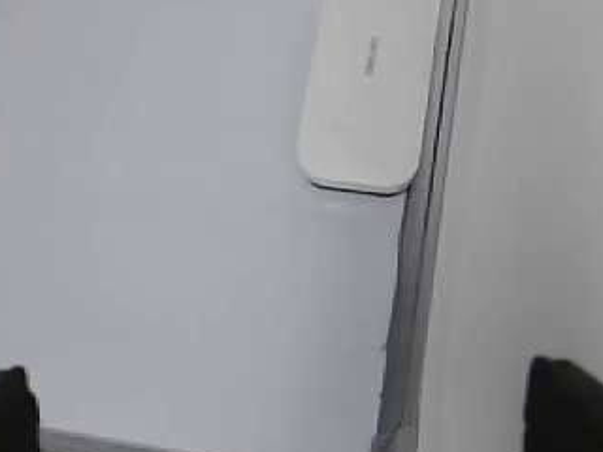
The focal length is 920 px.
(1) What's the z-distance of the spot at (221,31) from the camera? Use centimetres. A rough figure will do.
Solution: 51 cm
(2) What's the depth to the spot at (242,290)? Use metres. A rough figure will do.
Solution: 0.46 m
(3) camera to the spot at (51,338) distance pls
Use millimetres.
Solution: 457 mm
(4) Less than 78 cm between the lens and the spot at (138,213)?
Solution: yes
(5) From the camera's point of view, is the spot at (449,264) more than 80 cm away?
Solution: no
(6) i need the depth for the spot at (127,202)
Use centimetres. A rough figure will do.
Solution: 48 cm
